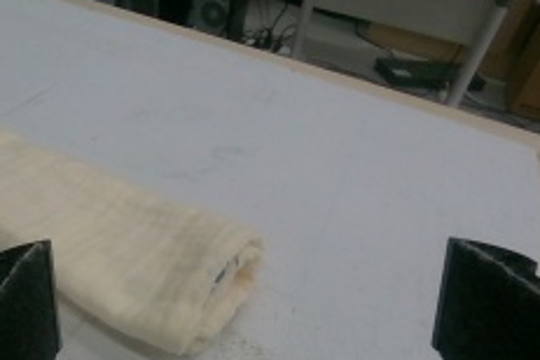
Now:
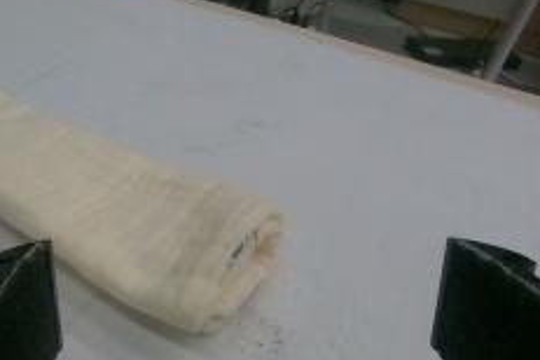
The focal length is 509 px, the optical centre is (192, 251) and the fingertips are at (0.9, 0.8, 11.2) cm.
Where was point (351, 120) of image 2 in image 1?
[324, 146]
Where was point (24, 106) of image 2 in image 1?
[11, 134]
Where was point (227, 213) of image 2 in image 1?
[210, 239]
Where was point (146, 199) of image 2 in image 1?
[131, 226]
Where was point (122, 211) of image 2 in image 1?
[109, 237]
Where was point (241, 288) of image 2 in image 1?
[224, 311]
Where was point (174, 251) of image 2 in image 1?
[159, 276]
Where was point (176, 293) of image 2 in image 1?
[162, 317]
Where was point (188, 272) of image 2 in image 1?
[173, 296]
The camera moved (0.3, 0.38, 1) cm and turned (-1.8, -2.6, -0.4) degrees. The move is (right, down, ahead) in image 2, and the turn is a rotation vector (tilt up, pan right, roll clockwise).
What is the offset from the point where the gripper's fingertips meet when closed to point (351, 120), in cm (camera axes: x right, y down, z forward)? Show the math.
Match in image 1: (324, 146)
Lens distortion: small
Without the rotation = (324, 146) rotated by (1.8, 2.6, 0.4) degrees = (351, 129)
Parallax in y = 129 − 120 = 9 px, too small to triangulate
Depth ≈ 32.4 cm
Right of the camera = (x − centre x) × depth / focal length = (351 − 192) × 32.4 / 509 = 10.1 cm
Down from the camera = (y − centre y) × depth / focal length = (120 − 251) × 32.4 / 509 = -8.3 cm
From the fingertips = (right, down, depth) − fingertips = (10.1, -8.3, 32.4) − (0.9, 0.8, 11.2) = (9.2, -9.1, 21.2) cm
Between the fingers? no
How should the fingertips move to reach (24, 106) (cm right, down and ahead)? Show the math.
Match in image 1: (11, 134)
Lens distortion: small
Without the rotation = (11, 134) rotated by (1.8, 2.6, 0.4) degrees = (36, 118)
Parallax in x = 36 − 24 = 12 px
Pixels from centre = 36 − 192 = -156 px
Depth = (focal length × move right − pixels from centre × move ahead) / parallax = (509 × 0.3 − (-156) × 1) / 12 = (152.7 − (-156)) / 12 = 308.7 / 12 = 25.7 cm
Right of the camera = (x − centre x) × depth / focal length = (24 − 192) × 25.7 / 509 = -8.5 cm
Down from the camera = (y − centre y) × depth / focal length = (106 − 251) × 25.7 / 509 = -7.3 cm
From the fingertips = (right, down, depth) − fingertips = (-8.5, -7.3, 25.7) − (0.9, 0.8, 11.2) = (-9.4, -8.1, 14.5) cm
Between the fingers? no
